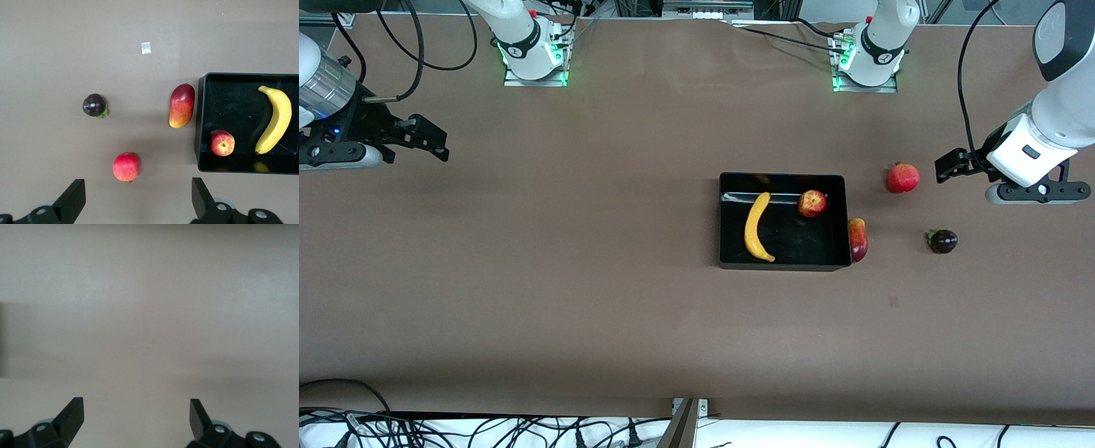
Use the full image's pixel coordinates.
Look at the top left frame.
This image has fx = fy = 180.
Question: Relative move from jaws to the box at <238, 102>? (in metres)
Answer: 0.254 to the right, then 0.065 up, then 0.346 forward

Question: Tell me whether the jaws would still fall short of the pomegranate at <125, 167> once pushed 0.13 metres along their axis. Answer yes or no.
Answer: Yes

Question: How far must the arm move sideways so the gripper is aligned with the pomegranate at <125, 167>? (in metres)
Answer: 0.058 to the left

